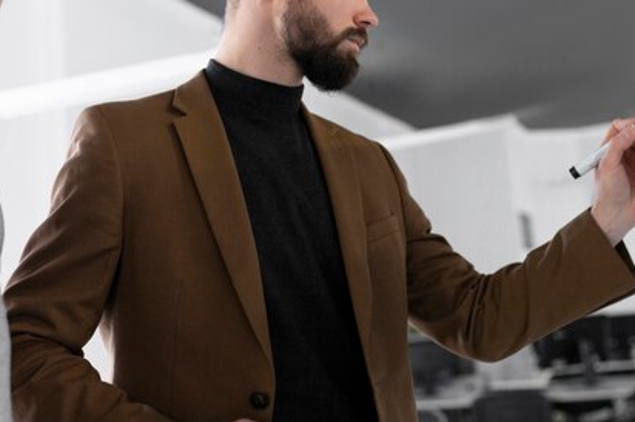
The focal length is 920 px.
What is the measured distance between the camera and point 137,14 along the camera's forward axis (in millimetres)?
4758

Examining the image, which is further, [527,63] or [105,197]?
[527,63]

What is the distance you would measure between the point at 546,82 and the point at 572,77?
0.21m

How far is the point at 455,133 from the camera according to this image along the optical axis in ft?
23.6

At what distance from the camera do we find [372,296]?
1272 mm

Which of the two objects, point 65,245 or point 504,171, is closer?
point 65,245

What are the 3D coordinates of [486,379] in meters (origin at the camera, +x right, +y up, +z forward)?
(1.33, -1.33, 7.30)

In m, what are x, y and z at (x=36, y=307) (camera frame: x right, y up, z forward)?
(-0.32, -0.11, 1.07)

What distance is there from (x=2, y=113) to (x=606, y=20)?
4.31 metres

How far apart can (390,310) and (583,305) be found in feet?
0.88

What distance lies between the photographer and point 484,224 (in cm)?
826

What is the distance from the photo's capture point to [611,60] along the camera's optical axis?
6.95 meters

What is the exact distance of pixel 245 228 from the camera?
3.91 feet

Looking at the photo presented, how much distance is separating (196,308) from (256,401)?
0.45 feet

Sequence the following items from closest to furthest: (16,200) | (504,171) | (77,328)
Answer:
(77,328)
(16,200)
(504,171)

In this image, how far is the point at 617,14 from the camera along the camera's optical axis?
5.94 m

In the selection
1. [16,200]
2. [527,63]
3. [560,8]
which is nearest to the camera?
[16,200]

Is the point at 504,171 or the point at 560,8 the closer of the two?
the point at 560,8

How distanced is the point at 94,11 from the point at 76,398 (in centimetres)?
373

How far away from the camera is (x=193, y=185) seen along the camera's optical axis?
122cm

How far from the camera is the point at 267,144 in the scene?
1337mm

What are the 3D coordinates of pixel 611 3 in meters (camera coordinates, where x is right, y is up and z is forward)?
(1.85, 1.31, 5.73)

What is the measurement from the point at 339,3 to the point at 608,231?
0.51 metres
